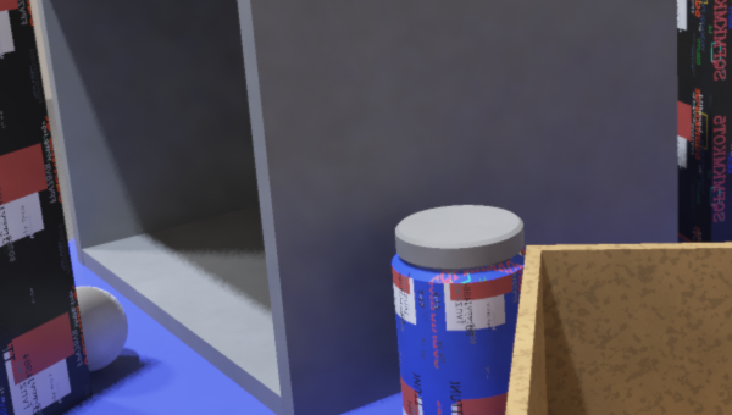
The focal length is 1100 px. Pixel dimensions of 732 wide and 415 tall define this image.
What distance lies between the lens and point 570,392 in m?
0.560

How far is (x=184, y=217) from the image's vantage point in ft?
3.238

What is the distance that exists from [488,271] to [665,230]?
24.9 cm

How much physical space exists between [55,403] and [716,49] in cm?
51.9

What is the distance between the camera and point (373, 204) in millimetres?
630

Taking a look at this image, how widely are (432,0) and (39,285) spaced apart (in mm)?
286

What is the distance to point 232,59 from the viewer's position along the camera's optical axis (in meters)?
0.980

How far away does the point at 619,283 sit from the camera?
53.8 cm

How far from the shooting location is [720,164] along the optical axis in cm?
82.4

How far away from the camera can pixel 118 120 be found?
934mm

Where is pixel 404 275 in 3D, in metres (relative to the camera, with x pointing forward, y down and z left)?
(0.581, 0.036, -0.020)

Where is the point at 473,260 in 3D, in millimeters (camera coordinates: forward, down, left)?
(564, 27, -55)

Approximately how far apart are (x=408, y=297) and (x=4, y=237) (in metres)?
0.235

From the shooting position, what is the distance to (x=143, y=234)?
3.170 feet

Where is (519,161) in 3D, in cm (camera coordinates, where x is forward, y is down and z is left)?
(68.3, -2.9, -9.5)

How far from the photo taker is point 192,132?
0.973 meters
